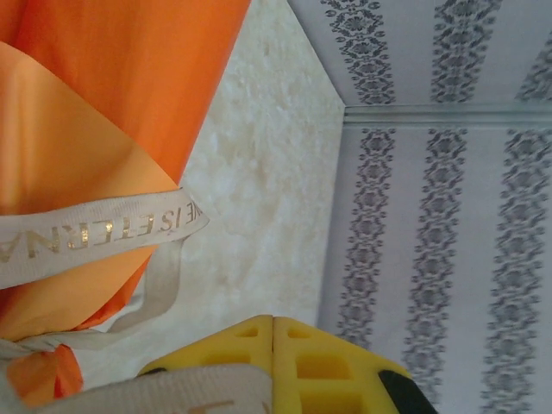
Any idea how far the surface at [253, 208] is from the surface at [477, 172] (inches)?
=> 19.2 in
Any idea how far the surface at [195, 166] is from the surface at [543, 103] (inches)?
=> 24.9 in
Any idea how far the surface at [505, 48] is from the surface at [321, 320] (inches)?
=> 22.3 in
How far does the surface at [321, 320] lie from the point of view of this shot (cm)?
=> 71.9 cm
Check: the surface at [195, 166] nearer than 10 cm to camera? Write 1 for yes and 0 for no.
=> 0
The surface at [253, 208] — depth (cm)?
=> 39.3 cm
